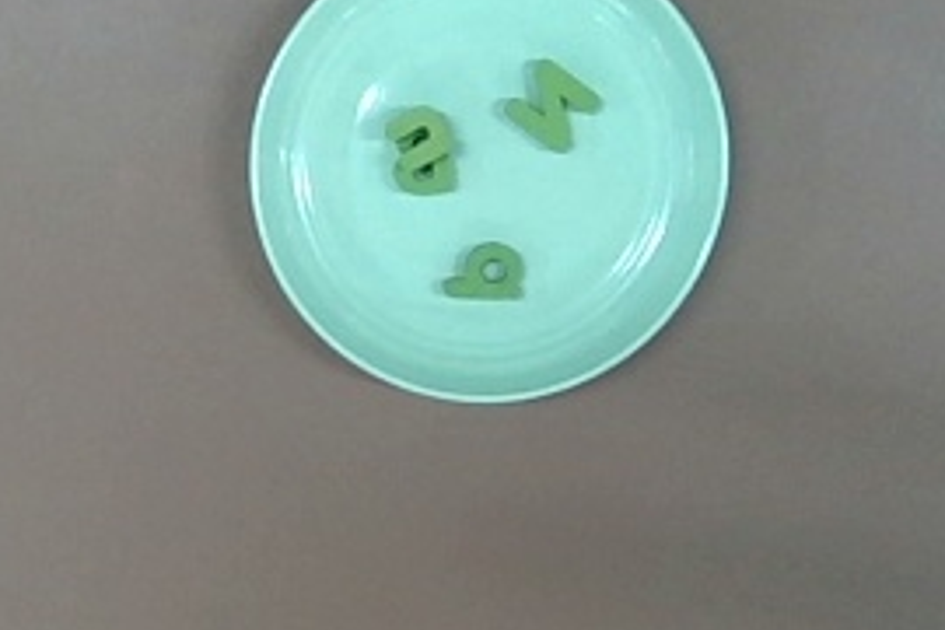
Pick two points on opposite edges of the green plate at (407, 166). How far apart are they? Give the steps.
Physical size ~ 19.8 cm
Edges: (253, 162), (726, 162)
Apparent size = 726 - 253 = 473 px
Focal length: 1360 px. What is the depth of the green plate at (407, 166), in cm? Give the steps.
Depth = focal length * physical size / apparent size = 1360 * 19.8 / 473 = 56.9 cm
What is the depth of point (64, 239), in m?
0.610
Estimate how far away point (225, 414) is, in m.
0.621
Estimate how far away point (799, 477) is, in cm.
61.2
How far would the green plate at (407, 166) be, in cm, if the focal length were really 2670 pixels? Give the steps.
Depth = focal length * physical size / apparent size = 2670 * 19.8 / 473 = 111.8 cm
